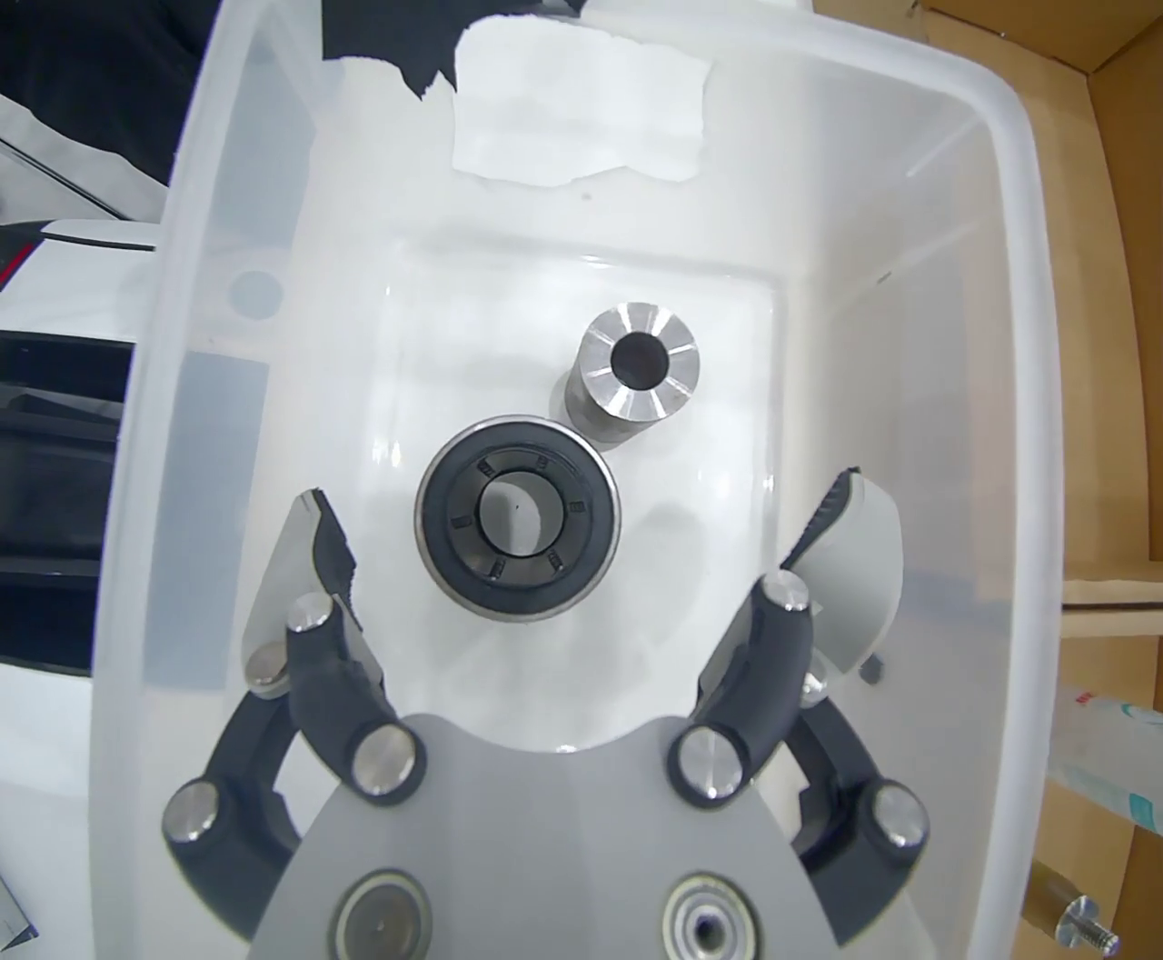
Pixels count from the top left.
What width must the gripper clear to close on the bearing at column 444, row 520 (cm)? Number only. 5.0
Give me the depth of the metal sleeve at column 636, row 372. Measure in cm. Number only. 13.6
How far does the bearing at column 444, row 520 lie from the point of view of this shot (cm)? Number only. 10.7
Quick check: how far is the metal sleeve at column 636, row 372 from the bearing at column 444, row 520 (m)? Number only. 0.073
